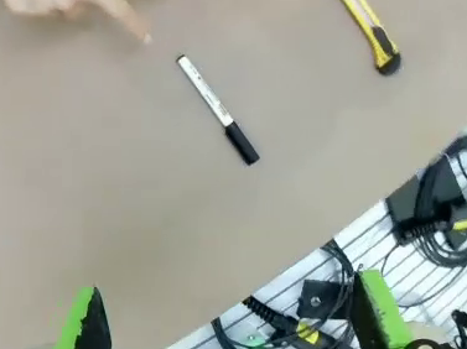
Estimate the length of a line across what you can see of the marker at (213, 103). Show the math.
Actual size ≈ 13.7 cm
Endpoints: (180, 56), (254, 162)
Size in pixels = √((254 - 180)² + (162 - 56)²) = 129 px
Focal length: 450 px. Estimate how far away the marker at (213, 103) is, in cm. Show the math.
Depth = focal length × actual size / size in pixels = 450 × 13.7 / 129 = 47.8 cm
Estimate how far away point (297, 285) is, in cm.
65.7
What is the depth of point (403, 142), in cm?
50.8
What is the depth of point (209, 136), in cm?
47.7
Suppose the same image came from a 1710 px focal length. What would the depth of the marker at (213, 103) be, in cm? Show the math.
Depth = focal length × actual size / size in pixels = 1710 × 13.7 / 129 = 181.6 cm
